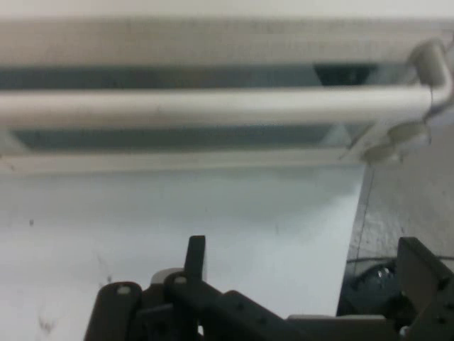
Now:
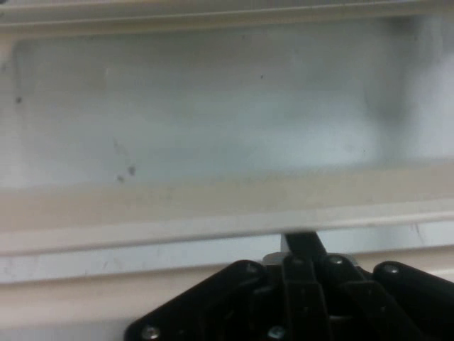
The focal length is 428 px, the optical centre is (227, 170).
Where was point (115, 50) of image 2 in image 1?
[102, 185]
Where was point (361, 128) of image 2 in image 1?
[272, 249]
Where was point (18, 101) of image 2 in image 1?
[30, 222]
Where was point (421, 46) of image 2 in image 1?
[319, 188]
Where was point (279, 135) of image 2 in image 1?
[215, 253]
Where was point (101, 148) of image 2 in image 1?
[88, 259]
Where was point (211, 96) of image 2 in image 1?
[169, 222]
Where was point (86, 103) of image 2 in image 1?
[79, 225]
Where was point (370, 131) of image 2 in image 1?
[279, 251]
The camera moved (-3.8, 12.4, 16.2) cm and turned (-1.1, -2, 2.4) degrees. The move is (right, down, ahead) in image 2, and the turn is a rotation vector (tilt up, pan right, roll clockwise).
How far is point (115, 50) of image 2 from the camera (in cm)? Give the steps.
In image 1: (102, 185)
Lens distortion: small
Without the rotation = (102, 185) rotated by (1.1, 2, -2.4) degrees = (119, 182)
Disparity in y = 182 - 50 = 132 px
Pixels from centre = 182 - 170 = 12 px
Depth = (focal length × move down - pixels from centre × move ahead) / disparity = (428 × 12.4 - 12 × 16.2) / 132 = (5307.2 - 194.4) / 132 = 5112.8 / 132 = 38.7 cm
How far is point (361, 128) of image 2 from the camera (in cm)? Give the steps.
In image 1: (272, 249)
Lens distortion: small
Without the rotation = (272, 249) rotated by (1.1, 2, -2.4) degrees = (290, 239)
Disparity in y = 239 - 128 = 111 px
Pixels from centre = 239 - 170 = 69 px
Depth = (focal length × move down - pixels from centre × move ahead) / disparity = (428 × 12.4 - 69 × 16.2) / 111 = (5307.2 - 1117.8) / 111 = 4189.4 / 111 = 37.7 cm
